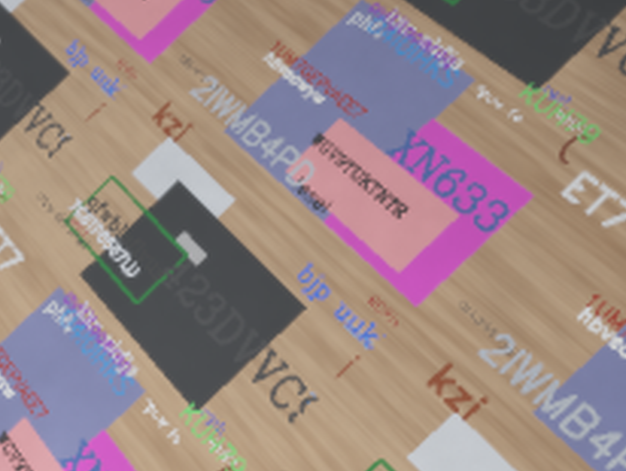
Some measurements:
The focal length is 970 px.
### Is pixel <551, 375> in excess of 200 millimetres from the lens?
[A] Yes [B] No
A

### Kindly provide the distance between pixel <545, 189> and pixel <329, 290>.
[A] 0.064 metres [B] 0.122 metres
B

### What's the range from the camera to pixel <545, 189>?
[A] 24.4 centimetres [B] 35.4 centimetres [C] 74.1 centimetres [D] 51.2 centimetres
D

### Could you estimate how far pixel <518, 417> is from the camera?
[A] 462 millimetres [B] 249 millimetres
A

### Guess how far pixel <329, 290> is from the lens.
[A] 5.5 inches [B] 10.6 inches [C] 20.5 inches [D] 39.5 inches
C

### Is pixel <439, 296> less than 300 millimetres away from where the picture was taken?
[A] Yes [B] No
B

